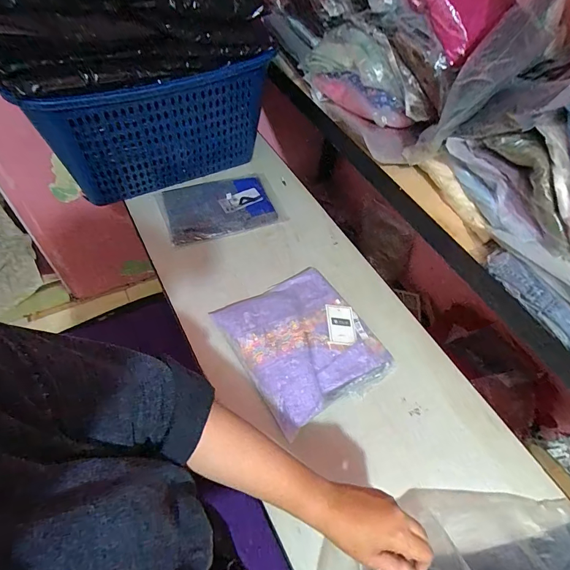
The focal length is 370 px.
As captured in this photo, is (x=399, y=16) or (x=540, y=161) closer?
(x=540, y=161)

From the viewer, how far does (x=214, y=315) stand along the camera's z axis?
29.66 inches

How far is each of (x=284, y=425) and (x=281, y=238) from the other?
0.434 metres

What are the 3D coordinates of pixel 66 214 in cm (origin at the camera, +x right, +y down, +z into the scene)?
(-72.9, -23.6, 124.9)

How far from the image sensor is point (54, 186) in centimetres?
114.4

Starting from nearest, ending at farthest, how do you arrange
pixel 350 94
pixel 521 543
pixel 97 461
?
pixel 97 461
pixel 521 543
pixel 350 94

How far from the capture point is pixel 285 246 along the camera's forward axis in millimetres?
879

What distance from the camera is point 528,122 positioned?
0.582 meters

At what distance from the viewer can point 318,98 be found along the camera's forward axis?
90.5 cm

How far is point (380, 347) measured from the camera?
73.2 cm

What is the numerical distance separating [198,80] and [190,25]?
0.092 m

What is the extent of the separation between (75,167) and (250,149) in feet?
1.420

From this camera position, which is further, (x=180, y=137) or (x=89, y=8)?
(x=180, y=137)

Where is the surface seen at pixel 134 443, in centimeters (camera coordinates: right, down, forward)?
(-13.5, 14.2, 33.5)

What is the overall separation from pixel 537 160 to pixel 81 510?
73.8 centimetres

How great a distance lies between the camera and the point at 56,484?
9.62 inches

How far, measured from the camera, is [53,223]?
1.264 m

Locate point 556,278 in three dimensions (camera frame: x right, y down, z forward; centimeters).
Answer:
(43.8, -1.0, 60.4)

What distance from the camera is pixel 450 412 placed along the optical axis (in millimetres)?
696

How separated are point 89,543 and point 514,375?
1.071 m

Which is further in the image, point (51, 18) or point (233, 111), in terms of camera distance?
point (233, 111)

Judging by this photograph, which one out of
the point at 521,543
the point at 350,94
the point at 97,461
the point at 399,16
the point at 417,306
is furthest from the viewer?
the point at 417,306

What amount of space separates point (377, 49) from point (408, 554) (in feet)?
2.727
